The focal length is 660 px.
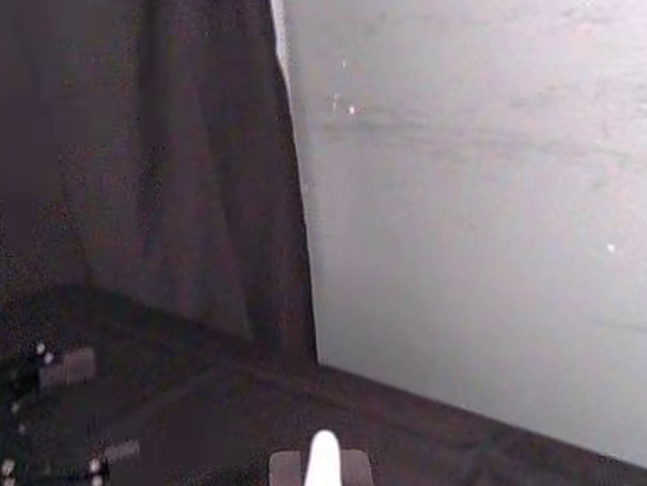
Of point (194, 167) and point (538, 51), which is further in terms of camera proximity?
point (194, 167)

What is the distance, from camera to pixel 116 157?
0.843 m

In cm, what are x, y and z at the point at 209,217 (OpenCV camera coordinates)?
(-16.2, -3.6, 92.9)

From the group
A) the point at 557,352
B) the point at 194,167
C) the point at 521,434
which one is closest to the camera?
the point at 521,434

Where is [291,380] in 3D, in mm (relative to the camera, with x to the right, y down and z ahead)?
(-29, 122, 590)

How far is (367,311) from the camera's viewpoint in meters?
0.971

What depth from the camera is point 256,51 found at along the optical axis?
859mm

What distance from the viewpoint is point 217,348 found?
0.660m

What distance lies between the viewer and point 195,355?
648mm

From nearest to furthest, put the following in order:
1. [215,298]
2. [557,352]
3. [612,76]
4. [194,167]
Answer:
[612,76]
[557,352]
[194,167]
[215,298]

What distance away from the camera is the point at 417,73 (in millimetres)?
801

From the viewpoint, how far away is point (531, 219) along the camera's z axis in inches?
30.71

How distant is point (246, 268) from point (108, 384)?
374mm

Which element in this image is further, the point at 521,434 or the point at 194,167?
the point at 194,167

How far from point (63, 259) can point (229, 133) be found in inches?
10.97

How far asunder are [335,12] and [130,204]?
367 mm

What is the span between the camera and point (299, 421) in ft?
1.763

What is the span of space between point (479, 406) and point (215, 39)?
1.963 ft

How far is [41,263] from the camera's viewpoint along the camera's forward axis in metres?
0.828

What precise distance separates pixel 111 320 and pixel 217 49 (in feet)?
1.222

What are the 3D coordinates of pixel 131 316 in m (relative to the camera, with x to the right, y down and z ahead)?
(-0.219, 0.084, 0.744)

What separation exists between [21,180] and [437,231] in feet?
1.718

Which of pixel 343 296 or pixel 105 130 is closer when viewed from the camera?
pixel 105 130
